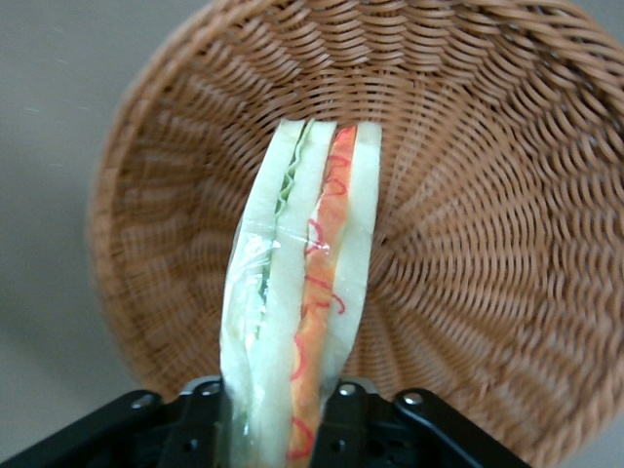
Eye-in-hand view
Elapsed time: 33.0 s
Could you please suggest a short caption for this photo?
Wrapped sandwich held over a wicker basket
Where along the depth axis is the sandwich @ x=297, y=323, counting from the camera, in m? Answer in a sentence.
The sandwich @ x=297, y=323 has a depth from the camera of 0.121 m.
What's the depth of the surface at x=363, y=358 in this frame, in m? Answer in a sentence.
The distance from the camera to the surface at x=363, y=358 is 0.247 m.
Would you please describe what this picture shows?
A black gripper holds a plastic-wrapped sandwich, possibly a toy, above an empty woven basket on a grey surface.
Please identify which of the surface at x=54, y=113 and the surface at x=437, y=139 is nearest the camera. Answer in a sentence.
For the surface at x=54, y=113 versus the surface at x=437, y=139, closer to the camera is the surface at x=437, y=139.
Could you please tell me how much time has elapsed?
The elapsed time is 33.0 seconds.
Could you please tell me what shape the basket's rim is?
Round
